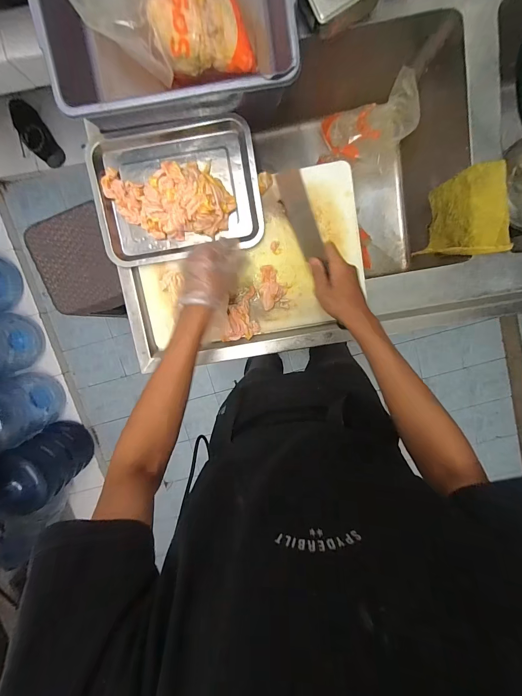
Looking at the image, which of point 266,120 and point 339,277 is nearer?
point 339,277

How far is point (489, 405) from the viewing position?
4.890 feet

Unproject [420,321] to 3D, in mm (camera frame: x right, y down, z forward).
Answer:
(339, -56, 664)

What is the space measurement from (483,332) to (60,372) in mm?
2024

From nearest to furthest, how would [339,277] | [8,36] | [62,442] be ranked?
[339,277]
[8,36]
[62,442]

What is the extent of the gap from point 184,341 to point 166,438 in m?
0.137

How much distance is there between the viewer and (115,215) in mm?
609

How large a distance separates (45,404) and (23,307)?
0.447 metres

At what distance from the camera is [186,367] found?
453 mm

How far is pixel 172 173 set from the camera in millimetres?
557

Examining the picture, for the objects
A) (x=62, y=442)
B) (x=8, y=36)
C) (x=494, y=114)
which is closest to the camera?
(x=494, y=114)

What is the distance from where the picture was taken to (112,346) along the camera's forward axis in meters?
1.574

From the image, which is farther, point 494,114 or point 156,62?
point 494,114

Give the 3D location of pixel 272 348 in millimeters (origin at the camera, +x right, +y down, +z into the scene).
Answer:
(23, 1, 649)

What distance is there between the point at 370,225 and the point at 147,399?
803 mm

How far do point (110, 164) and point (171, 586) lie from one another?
679 millimetres

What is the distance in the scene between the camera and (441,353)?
1479 millimetres

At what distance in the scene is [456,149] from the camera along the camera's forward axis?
25.12 inches

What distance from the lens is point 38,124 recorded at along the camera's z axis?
1.231m

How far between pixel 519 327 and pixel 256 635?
172.2cm

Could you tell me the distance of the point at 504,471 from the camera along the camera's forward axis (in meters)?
1.505

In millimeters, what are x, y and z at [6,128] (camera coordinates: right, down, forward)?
(-1034, -890, 1265)
